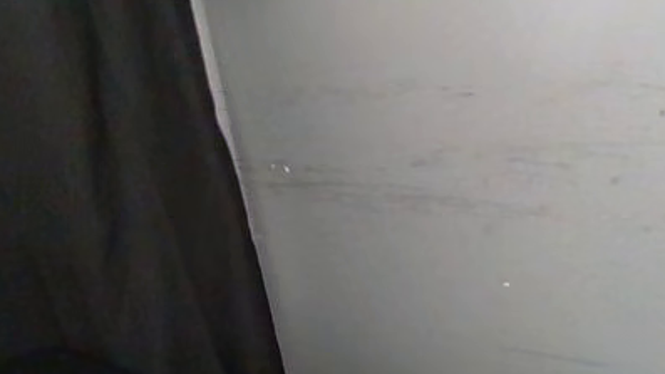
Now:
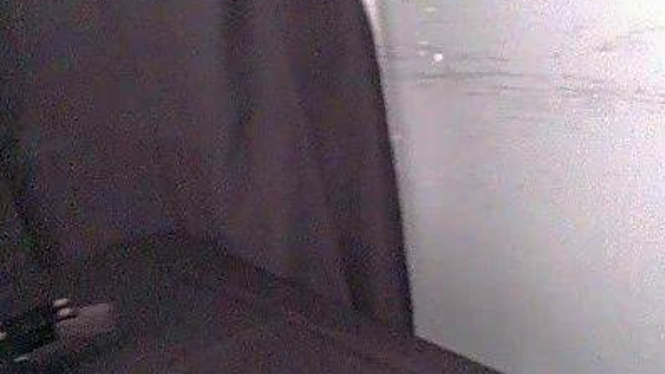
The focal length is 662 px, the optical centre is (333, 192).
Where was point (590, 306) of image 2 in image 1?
[433, 372]
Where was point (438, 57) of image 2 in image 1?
[286, 170]
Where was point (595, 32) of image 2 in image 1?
[410, 151]
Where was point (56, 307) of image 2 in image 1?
out of view
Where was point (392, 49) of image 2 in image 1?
[247, 161]
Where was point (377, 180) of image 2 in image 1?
[243, 278]
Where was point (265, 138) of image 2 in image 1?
[136, 249]
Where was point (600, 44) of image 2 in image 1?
[415, 160]
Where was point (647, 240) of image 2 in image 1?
[469, 315]
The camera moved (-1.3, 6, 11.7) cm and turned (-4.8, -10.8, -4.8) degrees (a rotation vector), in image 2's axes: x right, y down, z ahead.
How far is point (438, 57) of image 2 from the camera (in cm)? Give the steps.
Match in image 1: (286, 170)
Lens distortion: small
Corrected for the turn = (286, 170) rotated by (4.8, 10.8, 4.8) degrees = (416, 115)
Disparity in y = 115 - 57 = 58 px
Pixels from centre = 115 - 192 = -77 px
Depth = (focal length × move down - pixels from centre × move ahead) / disparity = (662 × 6 - (-77) × 11.7) / 58 = (3972 - (-900.9)) / 58 = 4872.9 / 58 = 84.0 cm
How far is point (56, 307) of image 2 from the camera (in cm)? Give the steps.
Match in image 1: out of view, so can't triangulate
Estimated depth ≈ 42.2 cm
